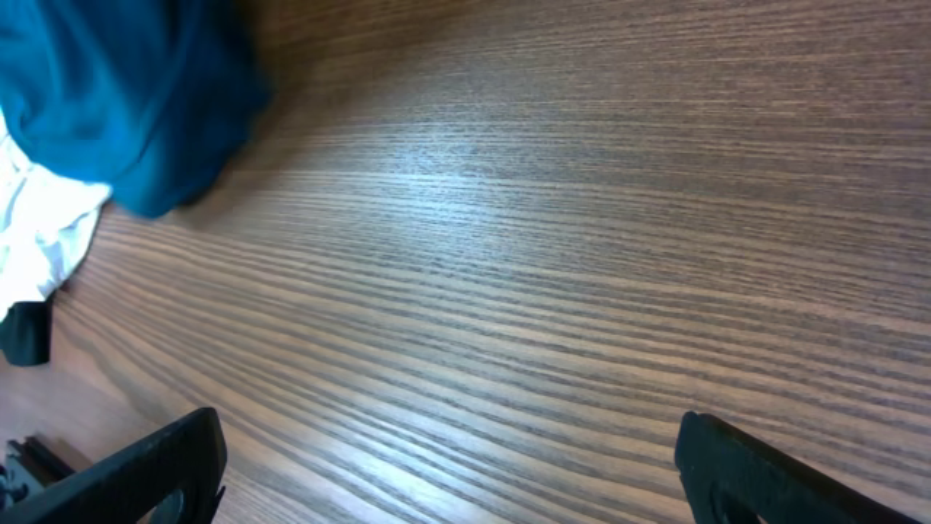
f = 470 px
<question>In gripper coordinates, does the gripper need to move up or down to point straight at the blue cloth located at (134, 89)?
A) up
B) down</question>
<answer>A)</answer>
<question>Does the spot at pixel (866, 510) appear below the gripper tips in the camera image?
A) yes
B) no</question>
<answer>A)</answer>
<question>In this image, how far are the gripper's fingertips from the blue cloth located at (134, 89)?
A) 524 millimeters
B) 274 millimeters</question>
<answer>B)</answer>
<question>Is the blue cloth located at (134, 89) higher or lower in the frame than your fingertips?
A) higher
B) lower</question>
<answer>A)</answer>
